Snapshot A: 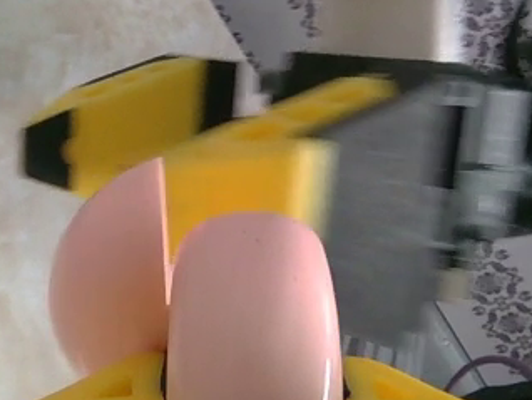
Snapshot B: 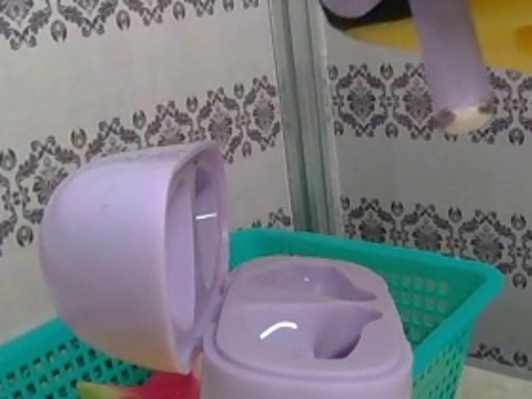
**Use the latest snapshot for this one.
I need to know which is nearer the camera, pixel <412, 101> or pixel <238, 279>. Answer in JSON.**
{"value": "pixel <238, 279>"}

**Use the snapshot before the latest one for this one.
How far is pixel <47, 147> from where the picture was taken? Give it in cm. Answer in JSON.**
{"value_cm": 17.9}

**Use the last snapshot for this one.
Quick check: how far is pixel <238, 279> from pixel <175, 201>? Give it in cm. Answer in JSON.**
{"value_cm": 1.2}

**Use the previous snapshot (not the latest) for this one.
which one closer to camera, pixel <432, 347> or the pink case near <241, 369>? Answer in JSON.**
{"value": "pink case near <241, 369>"}

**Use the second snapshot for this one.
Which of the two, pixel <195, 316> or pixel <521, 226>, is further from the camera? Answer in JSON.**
{"value": "pixel <521, 226>"}

